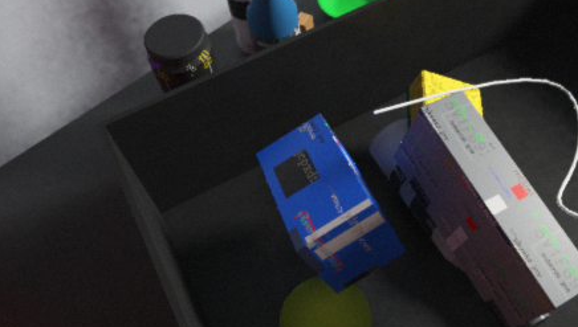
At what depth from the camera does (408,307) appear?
0.571 metres

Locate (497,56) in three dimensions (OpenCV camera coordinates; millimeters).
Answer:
(258, -132, 715)

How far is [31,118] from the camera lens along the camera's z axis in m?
1.000

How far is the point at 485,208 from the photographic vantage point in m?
0.420

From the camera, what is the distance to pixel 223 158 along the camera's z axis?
0.629 meters

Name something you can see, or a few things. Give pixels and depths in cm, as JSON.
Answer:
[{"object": "box", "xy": [328, 205], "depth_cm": 46.1}]

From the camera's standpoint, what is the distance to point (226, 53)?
76.7 cm

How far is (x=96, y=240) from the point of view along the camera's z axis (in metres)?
0.649

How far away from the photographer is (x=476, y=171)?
16.87 inches

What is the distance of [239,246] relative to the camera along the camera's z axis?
624 mm
